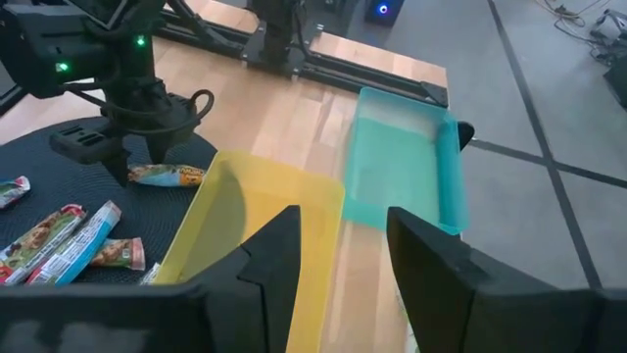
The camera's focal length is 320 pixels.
Lining my fingers up with the yellow tray seen at (251,186) takes a sideways move of 11 cm left.
